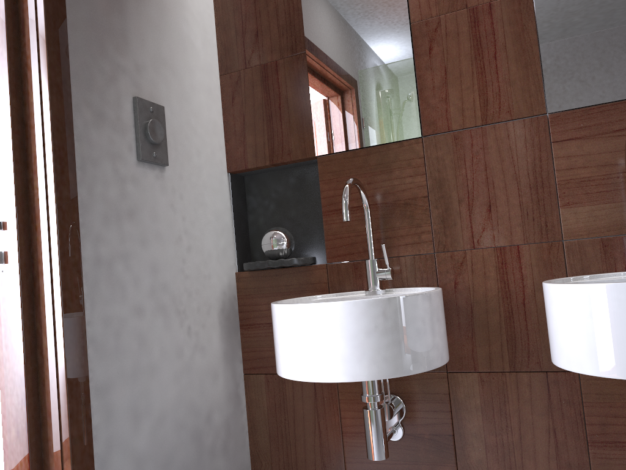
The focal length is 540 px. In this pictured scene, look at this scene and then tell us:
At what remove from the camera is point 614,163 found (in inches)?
50.8

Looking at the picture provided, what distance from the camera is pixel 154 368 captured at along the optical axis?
133cm

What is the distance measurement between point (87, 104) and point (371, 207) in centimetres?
77

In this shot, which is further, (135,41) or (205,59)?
(205,59)

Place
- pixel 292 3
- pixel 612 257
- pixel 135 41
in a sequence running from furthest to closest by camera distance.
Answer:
pixel 292 3 → pixel 135 41 → pixel 612 257

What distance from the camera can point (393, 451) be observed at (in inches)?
58.6

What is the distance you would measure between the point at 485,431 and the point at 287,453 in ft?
1.93

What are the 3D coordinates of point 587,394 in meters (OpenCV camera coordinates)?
(0.66, 0.38, 1.30)

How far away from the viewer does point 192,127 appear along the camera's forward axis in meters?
1.59

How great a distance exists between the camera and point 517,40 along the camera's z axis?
139 centimetres

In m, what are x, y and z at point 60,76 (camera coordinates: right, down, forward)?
(-0.54, -0.34, 1.16)

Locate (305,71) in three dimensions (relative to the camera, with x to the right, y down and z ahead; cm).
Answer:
(-2, -49, 163)

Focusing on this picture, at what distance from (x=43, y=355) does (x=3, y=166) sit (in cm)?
40

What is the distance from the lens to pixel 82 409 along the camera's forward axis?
1118mm

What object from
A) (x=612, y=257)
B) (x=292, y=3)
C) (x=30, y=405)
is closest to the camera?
(x=30, y=405)

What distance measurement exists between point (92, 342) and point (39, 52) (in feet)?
2.04

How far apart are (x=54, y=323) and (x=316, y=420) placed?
81 cm

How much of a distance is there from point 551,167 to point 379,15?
0.64 meters

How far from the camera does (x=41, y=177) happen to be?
3.70ft

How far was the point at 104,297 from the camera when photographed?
1.21 m

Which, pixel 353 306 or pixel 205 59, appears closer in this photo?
pixel 353 306

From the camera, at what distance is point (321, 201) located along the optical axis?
1.60 m
